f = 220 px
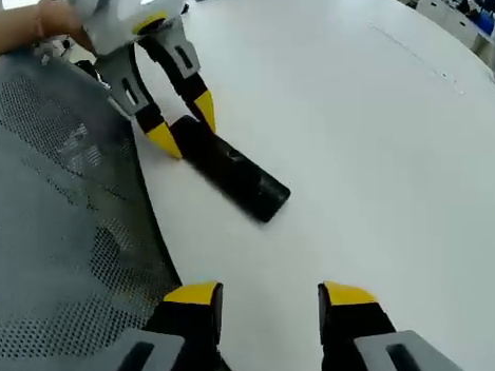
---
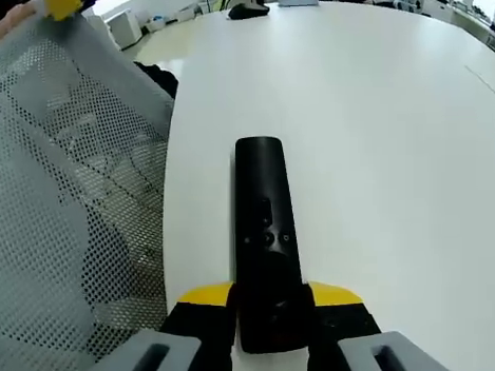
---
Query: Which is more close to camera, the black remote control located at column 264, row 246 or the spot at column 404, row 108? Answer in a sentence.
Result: I'd say the black remote control located at column 264, row 246.
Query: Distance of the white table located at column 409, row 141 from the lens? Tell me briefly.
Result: About 16.5 cm.
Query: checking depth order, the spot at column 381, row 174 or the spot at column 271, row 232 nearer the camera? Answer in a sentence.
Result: Pretty sure it's the spot at column 271, row 232.
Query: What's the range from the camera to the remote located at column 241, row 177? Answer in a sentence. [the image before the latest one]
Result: I'd estimate 19.9 cm.
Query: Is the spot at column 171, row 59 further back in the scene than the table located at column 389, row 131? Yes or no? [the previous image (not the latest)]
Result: no
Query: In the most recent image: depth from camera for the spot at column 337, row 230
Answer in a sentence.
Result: I'd say 13.8 cm.
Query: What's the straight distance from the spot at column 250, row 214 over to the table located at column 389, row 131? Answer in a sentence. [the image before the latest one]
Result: The distance is about 19.9 cm.
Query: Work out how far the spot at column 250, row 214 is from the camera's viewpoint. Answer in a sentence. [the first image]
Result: The depth is 19.9 cm.
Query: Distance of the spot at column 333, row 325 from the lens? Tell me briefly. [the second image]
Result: 6.5 cm.
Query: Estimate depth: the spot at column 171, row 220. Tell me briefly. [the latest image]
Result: 16.4 cm from the camera.
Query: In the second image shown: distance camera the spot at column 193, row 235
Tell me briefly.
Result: Somewhere near 15.4 cm.
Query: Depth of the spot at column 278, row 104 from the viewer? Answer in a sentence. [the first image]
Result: The camera is 25.8 cm from the spot at column 278, row 104.
